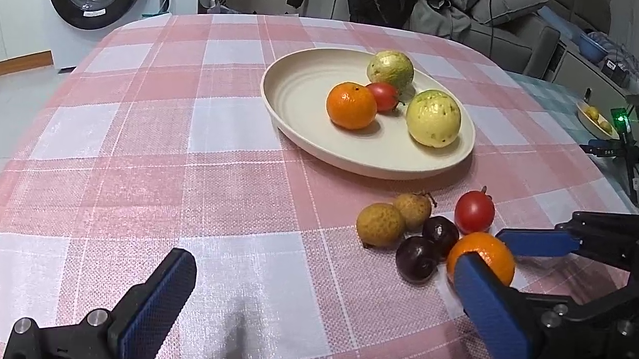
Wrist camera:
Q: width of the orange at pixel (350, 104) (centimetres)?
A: approx. 4.1 centimetres
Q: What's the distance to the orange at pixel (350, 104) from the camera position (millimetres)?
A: approx. 239 millimetres
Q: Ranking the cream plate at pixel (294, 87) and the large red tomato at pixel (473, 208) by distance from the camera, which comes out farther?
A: the cream plate
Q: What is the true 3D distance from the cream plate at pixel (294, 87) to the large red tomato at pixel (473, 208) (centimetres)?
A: approx. 19.2 centimetres
